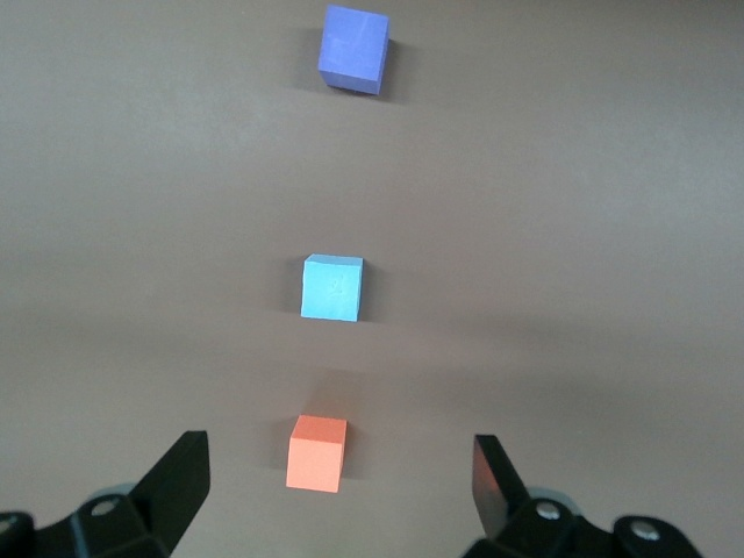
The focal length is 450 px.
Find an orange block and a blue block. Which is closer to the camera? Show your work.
Orange block: pixel (319, 436), depth ≈ 52.0 cm
Blue block: pixel (355, 35), depth ≈ 43.1 cm
Depths: 43.1 < 52.0
Answer: blue block
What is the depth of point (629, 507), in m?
0.579
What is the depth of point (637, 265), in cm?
52.3
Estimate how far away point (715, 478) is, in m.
0.569
